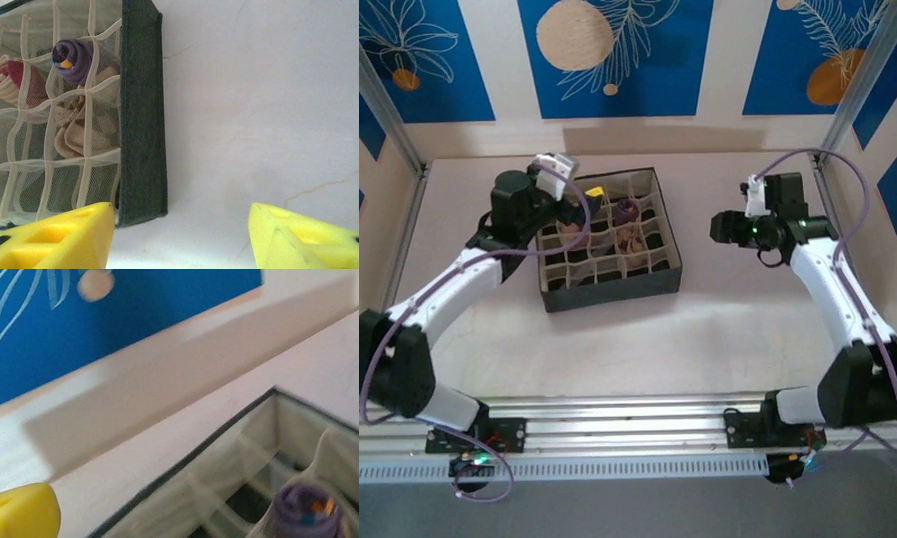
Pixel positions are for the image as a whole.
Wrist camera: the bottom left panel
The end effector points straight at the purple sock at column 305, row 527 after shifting 0.052 metres to the right and 0.155 metres down.
